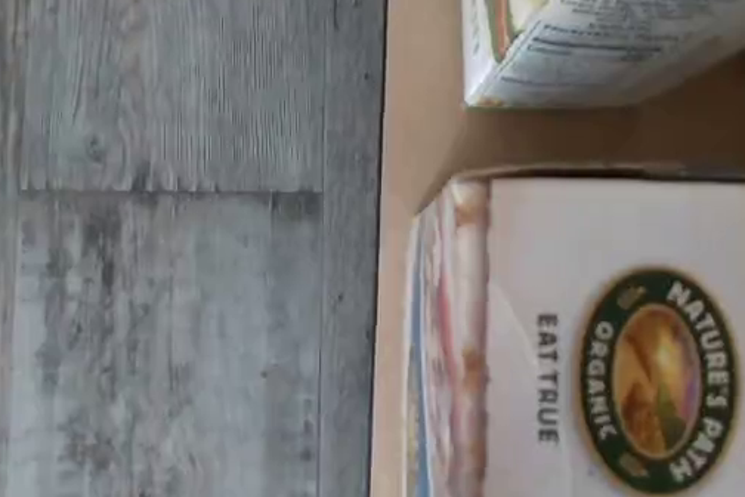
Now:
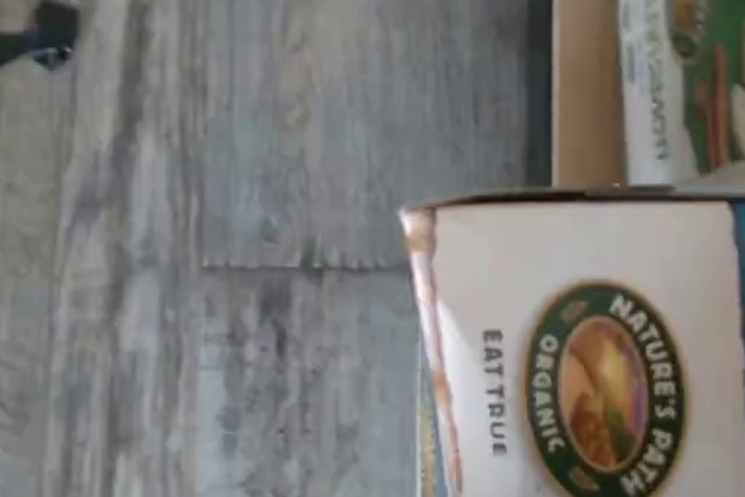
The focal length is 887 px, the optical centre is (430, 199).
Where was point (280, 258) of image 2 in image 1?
[108, 180]
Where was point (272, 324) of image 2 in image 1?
[99, 254]
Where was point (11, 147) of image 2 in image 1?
out of view
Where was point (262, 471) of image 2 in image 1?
[85, 413]
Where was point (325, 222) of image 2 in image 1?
[162, 140]
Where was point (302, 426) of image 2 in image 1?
[130, 365]
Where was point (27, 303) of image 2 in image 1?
out of view
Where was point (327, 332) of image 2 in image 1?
[161, 262]
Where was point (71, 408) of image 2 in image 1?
out of view
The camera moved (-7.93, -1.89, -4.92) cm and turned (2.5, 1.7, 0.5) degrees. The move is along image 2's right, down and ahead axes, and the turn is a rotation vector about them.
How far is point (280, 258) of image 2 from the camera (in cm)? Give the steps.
Match in image 1: (108, 180)
Lens distortion: small
Without the rotation = (108, 180) rotated by (-2.5, -1.7, -0.5) degrees = (78, 222)
Disparity in x = 78 - 280 = -202 px
Pixels from centre = 78 - 430 = -352 px
Depth = (focal length × move right - pixels from centre × move ahead) / disparity = (887 × (-7.93) - (-352) × (-4.92)) / (-202) = (-7033.91 - 1731.84) / (-202) = -8765.75 / (-202) = 43.4 cm
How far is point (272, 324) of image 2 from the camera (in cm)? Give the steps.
Match in image 1: (99, 254)
Lens distortion: small
Without the rotation = (99, 254) rotated by (-2.5, -1.7, -0.5) degrees = (68, 297)
Disparity in x = 68 - 272 = -204 px
Pixels from centre = 68 - 430 = -362 px
Depth = (focal length × move right - pixels from centre × move ahead) / disparity = (887 × (-7.93) - (-362) × (-4.92)) / (-204) = (-7033.91 - 1781.04) / (-204) = -8814.95 / (-204) = 43.2 cm
